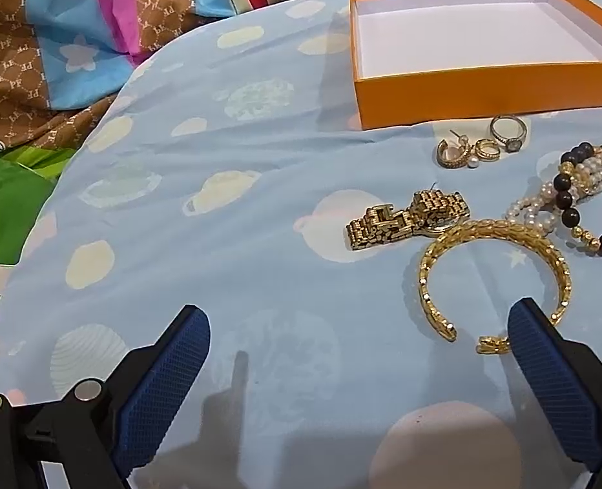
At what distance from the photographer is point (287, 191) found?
20.0cm

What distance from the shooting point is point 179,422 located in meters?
0.14

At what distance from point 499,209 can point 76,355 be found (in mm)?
209

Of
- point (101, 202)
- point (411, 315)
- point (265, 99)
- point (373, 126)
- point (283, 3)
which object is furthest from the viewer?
point (283, 3)

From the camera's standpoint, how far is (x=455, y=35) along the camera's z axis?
0.27 meters

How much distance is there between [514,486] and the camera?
93 millimetres

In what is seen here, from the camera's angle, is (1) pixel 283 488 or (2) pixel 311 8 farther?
(2) pixel 311 8

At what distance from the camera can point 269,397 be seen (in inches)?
5.36

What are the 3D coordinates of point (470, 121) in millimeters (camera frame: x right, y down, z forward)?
(92, -66, 195)

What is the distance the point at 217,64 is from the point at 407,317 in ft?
0.96

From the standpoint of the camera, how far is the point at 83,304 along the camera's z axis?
18.5 centimetres

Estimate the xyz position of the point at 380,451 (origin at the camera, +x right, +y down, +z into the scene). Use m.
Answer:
(0.023, 0.068, 0.114)

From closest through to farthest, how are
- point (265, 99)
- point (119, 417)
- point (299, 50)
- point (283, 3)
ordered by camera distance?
1. point (119, 417)
2. point (265, 99)
3. point (299, 50)
4. point (283, 3)

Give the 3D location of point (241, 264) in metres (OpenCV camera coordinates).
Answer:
(-0.027, 0.009, 0.178)

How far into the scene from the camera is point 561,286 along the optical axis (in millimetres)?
125

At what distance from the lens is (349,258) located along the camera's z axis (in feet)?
0.54

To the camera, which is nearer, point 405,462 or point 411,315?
point 405,462

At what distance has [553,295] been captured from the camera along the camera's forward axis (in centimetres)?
12.7

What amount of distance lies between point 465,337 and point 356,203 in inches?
3.22

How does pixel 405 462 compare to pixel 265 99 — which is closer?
pixel 405 462

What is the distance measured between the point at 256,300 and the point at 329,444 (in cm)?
6.7

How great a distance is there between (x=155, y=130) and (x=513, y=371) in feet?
0.91
